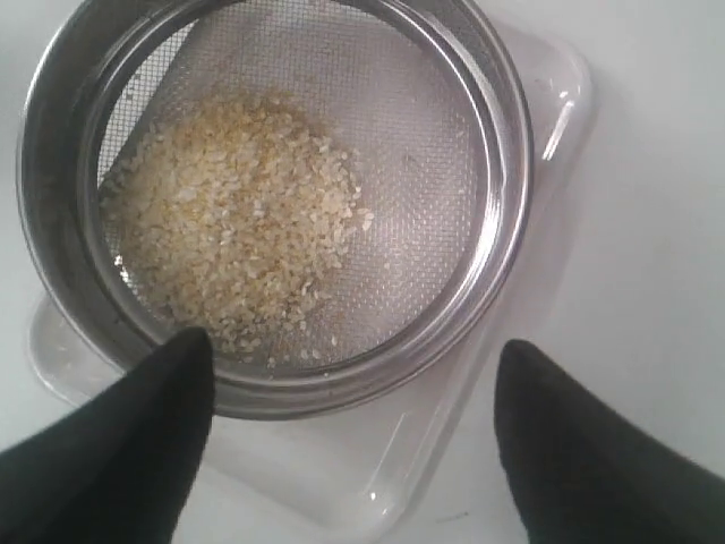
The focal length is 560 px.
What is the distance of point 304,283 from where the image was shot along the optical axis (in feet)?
0.840

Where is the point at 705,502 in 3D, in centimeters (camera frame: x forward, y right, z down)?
(6.3, 3.9, 2.9)

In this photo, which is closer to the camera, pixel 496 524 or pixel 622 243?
pixel 496 524

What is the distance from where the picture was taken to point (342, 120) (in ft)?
0.897

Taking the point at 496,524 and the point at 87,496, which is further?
the point at 496,524

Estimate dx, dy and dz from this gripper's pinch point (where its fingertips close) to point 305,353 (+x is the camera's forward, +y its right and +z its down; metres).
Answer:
(0.133, -0.027, 0.014)

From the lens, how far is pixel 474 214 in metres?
0.258

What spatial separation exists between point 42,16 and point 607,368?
332mm

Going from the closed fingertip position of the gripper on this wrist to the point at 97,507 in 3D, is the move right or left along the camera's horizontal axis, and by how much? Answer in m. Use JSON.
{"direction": "left", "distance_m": 0.033}

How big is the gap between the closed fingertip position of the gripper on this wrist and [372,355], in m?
0.126

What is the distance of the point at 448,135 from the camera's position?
0.266 metres

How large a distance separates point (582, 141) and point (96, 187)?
230 mm

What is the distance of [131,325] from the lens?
9.67 inches

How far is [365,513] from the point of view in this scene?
9.80 inches

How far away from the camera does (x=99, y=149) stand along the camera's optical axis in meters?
0.261

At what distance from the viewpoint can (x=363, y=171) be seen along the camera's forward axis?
0.880 feet

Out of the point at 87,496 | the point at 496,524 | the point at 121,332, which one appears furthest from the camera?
the point at 121,332

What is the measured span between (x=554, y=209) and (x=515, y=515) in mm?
204

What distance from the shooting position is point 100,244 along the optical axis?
0.256 m

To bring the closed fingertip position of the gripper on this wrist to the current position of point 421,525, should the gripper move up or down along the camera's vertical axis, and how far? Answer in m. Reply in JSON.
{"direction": "down", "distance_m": 0.087}

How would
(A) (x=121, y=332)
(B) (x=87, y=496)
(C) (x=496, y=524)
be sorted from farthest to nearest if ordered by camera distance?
(A) (x=121, y=332), (C) (x=496, y=524), (B) (x=87, y=496)

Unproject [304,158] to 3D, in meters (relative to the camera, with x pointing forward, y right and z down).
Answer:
(0.268, -0.028, -0.043)

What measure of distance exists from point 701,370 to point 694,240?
2.29 inches

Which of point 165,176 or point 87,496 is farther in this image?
point 165,176

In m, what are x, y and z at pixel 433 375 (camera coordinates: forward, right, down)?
(0.257, 0.033, 0.059)

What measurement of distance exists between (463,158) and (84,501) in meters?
0.225

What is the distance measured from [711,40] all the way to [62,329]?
345 mm
